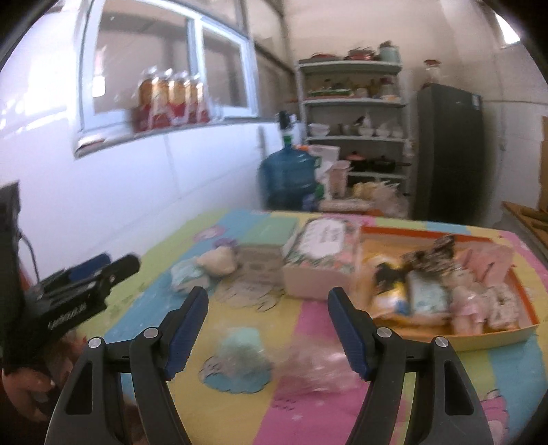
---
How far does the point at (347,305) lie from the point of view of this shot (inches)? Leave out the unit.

3.7

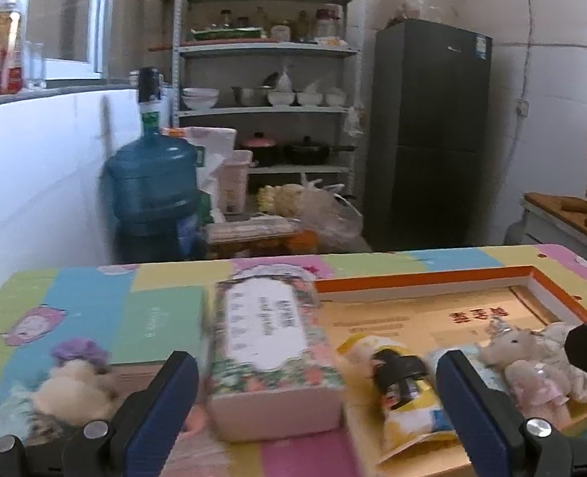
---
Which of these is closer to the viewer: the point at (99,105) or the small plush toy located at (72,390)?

small plush toy located at (72,390)

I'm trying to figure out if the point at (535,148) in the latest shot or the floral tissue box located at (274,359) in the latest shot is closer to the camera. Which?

floral tissue box located at (274,359) in the latest shot

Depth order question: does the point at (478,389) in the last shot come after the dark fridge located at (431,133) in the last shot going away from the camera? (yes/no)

No

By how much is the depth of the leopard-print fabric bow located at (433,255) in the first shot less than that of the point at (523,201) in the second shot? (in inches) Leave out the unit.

35.1

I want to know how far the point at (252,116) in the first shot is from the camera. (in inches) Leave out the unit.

43.4

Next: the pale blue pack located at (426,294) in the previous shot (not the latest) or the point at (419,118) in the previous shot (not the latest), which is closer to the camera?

pale blue pack located at (426,294) in the previous shot (not the latest)

